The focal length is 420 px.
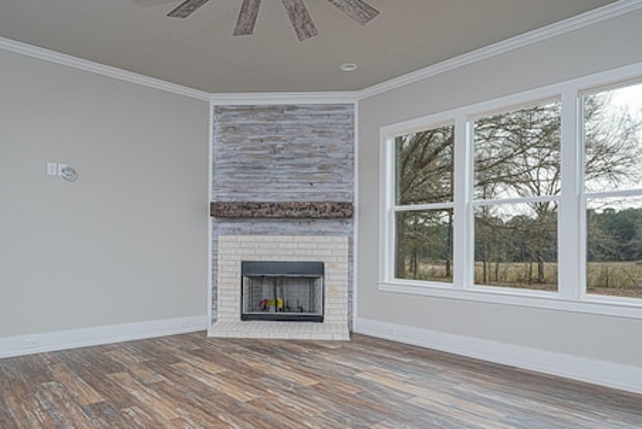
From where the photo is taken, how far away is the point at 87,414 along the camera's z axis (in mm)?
2599

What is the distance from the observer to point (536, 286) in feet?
12.6

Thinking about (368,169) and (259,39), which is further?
(368,169)

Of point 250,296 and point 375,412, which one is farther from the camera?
point 250,296

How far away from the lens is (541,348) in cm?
364

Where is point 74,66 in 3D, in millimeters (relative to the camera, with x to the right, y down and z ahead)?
(-2566, -1539, 4344)

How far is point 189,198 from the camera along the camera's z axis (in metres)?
5.24

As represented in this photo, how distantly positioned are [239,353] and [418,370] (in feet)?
5.63

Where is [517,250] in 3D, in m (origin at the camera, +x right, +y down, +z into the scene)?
(1.84, 0.34, 4.01)

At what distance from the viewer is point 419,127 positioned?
4807 millimetres

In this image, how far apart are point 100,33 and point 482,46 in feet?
11.5

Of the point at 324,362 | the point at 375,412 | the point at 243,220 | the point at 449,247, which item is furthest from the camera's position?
the point at 243,220

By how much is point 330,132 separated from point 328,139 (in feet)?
0.31

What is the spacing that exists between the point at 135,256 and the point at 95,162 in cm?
111

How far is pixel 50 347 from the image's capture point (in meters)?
4.04

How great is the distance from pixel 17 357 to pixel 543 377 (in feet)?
15.3

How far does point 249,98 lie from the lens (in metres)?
5.43

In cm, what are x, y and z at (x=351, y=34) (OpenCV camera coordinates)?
(27, -160, 384)

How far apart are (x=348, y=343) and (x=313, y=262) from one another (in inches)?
43.7

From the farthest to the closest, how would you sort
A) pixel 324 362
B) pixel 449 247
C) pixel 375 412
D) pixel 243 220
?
pixel 243 220 → pixel 449 247 → pixel 324 362 → pixel 375 412

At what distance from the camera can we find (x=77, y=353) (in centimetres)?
399

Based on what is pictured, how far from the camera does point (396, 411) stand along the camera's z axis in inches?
108

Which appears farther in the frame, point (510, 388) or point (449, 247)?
point (449, 247)
